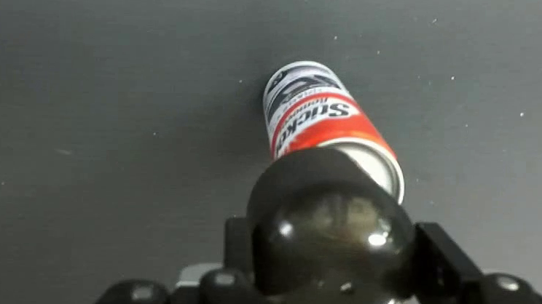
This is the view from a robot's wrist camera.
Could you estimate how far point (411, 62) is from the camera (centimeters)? It's about 35.6 cm away.
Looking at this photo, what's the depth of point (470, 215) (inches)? The camera is 15.8 in from point (470, 215).
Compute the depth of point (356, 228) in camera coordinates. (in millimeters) The camera is 152 mm from point (356, 228).
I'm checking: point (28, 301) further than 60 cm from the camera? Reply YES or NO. NO
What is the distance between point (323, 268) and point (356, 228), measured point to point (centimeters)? Around 1.5 cm.
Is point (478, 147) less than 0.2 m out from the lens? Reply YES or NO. NO
